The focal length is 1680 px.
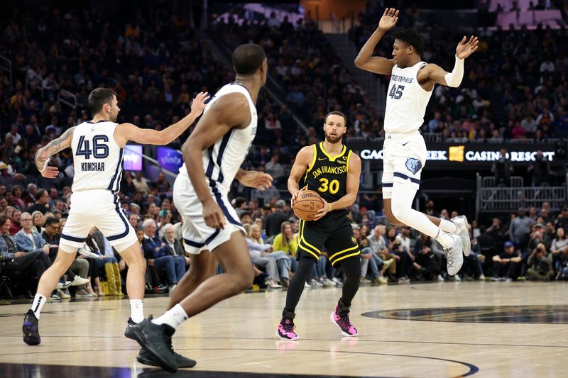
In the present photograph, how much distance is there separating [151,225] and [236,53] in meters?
17.7

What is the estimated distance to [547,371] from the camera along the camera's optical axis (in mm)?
9973

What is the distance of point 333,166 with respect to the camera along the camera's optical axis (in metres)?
14.8

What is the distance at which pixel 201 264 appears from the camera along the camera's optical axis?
1109cm

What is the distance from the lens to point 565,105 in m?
56.1

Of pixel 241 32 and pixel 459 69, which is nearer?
pixel 459 69

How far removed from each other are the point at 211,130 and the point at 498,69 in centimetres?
5258

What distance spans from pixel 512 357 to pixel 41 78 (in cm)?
3593

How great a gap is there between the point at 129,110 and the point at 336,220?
32965mm

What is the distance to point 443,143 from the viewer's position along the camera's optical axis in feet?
162

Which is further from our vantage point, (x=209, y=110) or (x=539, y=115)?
(x=539, y=115)

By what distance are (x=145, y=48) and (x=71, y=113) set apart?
12.6 metres

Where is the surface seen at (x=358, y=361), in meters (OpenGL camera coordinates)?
(0.48, -1.12, -10.92)

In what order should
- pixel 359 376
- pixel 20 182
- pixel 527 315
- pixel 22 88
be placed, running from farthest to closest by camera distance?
pixel 22 88 → pixel 20 182 → pixel 527 315 → pixel 359 376

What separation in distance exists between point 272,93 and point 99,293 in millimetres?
31204

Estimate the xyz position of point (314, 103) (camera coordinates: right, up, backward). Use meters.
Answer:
(0.99, 2.82, -55.34)

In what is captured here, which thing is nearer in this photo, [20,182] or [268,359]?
[268,359]

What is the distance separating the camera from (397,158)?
15748mm

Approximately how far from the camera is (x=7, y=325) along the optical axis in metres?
16.4

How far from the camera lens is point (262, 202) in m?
42.3

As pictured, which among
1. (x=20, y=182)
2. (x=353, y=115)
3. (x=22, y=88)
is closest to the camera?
(x=20, y=182)

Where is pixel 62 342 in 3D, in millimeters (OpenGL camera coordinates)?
(-1754, -1218, -13307)

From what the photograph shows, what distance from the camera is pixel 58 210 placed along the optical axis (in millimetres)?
27984
